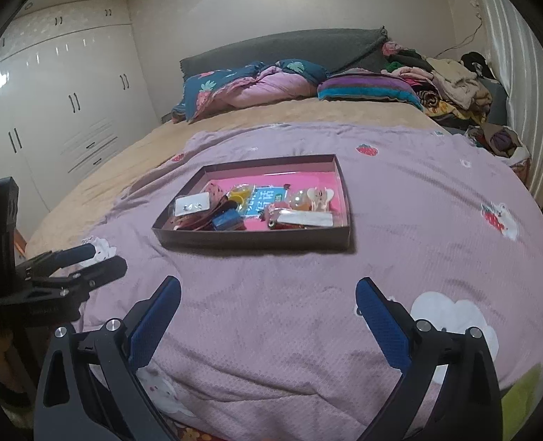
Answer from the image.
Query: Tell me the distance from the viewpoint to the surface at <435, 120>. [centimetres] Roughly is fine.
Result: approximately 112 centimetres
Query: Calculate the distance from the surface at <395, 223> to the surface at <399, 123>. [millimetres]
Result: approximately 607 millimetres
